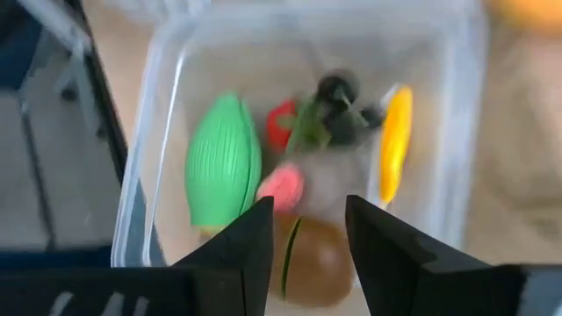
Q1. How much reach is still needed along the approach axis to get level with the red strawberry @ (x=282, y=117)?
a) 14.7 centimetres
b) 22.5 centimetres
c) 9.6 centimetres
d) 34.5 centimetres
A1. c)

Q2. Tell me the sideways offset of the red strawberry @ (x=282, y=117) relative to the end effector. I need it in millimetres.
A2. Left by 14 millimetres.

